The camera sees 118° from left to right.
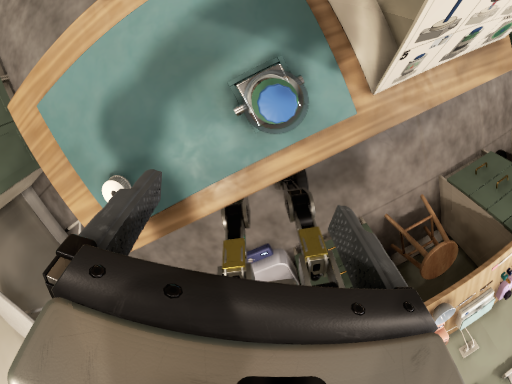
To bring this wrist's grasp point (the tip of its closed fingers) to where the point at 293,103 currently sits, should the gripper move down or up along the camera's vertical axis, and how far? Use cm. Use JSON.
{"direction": "up", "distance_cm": 9.5}

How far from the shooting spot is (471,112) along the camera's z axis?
1.184 m

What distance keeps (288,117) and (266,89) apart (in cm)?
3.6

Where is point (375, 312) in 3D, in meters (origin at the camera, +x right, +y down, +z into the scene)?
(0.035, 0.035, 0.061)

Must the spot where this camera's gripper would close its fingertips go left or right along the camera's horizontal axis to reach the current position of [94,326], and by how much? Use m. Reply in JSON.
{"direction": "left", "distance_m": 0.030}

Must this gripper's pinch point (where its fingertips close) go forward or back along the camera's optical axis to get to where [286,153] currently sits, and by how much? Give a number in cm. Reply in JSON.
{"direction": "forward", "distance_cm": 25.8}

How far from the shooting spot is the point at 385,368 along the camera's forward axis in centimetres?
4.3

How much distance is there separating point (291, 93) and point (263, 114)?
3.5 centimetres

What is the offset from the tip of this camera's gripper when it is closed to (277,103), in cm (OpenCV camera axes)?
(2.5, -9.5, 8.5)

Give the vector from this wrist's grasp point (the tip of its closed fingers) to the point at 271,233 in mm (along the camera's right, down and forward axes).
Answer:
(101, 253, 1390)

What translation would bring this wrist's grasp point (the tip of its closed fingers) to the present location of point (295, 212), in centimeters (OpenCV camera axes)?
(13.8, 6.3, 68.8)

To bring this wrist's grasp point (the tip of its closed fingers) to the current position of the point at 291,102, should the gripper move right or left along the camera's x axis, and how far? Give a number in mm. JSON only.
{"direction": "right", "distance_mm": 39}

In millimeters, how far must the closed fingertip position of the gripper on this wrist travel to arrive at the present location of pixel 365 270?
78

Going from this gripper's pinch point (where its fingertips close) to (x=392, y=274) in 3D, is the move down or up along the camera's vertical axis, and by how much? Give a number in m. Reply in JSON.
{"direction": "down", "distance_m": 0.031}

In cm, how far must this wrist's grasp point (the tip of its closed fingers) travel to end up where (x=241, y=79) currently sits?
24.9

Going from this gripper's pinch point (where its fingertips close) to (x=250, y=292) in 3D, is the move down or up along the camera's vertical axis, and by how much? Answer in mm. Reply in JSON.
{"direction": "down", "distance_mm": 20}

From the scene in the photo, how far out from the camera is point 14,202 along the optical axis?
114.3cm

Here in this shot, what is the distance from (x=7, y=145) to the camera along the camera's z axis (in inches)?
35.23

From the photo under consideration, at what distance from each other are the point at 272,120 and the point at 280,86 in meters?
0.036

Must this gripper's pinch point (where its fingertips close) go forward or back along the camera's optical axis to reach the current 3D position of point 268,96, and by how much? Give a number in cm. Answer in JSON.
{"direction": "forward", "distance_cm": 8.2}
